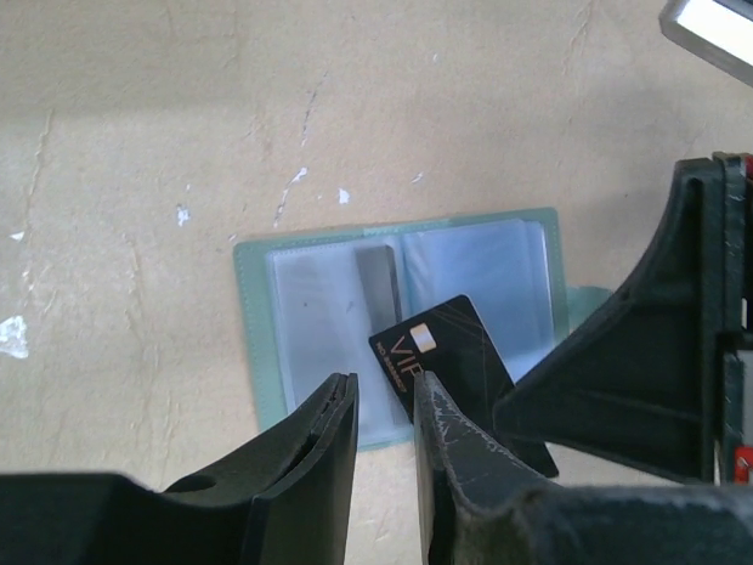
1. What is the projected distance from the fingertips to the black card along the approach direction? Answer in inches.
2 inches
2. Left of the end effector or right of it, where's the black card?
right
